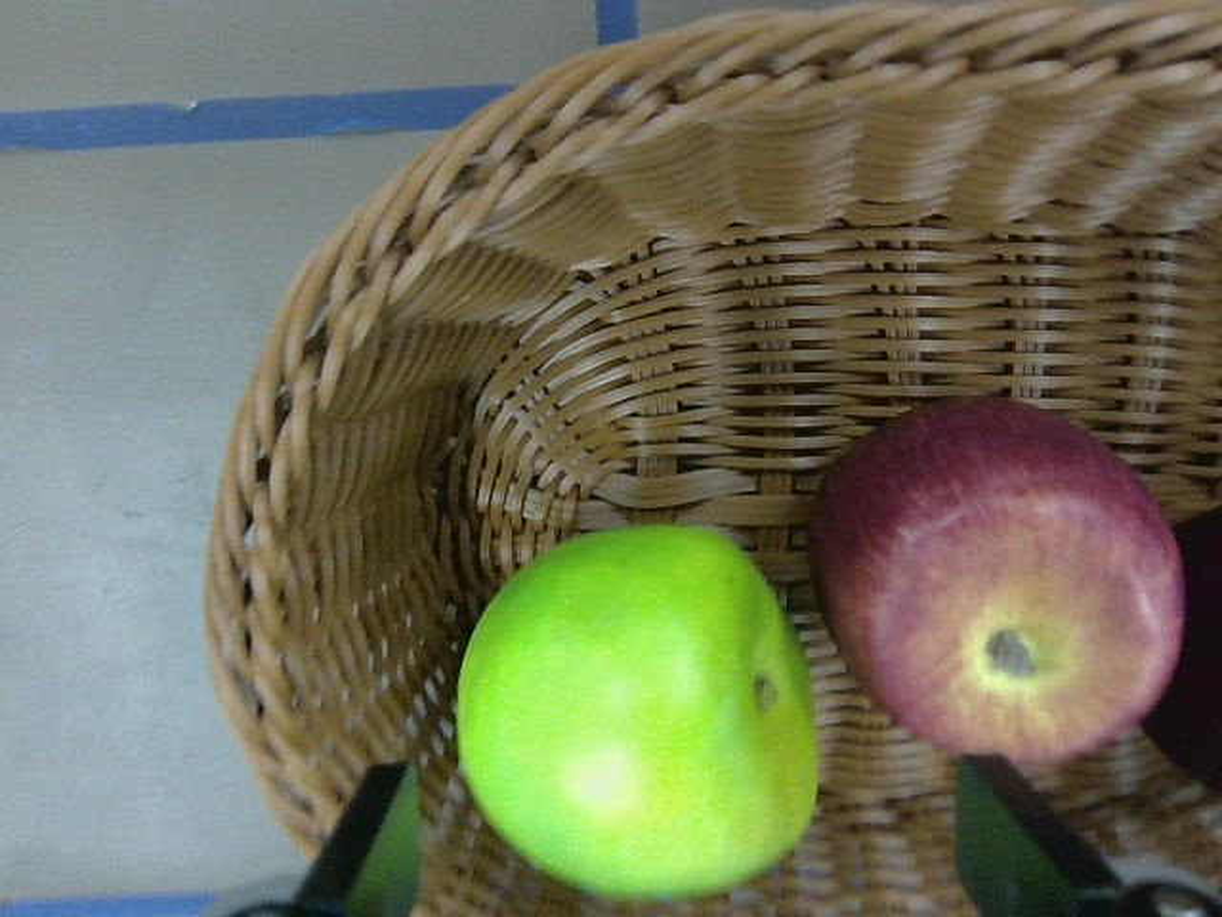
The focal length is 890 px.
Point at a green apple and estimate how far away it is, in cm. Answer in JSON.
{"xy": [684, 740], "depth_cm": 18.0}
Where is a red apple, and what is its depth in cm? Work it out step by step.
Position in the image: (995, 558)
Endpoints: (915, 408), (1086, 750)
Size in pixels = sqrt((1086 - 915)^2 + (750 - 408)^2) = 382 px
Actual size ≈ 7.8 cm
Depth = focal length * actual size / size in pixels = 890 * 7.8 / 382 = 18.2 cm
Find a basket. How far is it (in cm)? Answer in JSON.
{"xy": [736, 237], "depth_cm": 21.7}
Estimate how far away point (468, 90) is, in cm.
22.0
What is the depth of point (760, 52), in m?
0.154
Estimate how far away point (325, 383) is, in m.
0.167
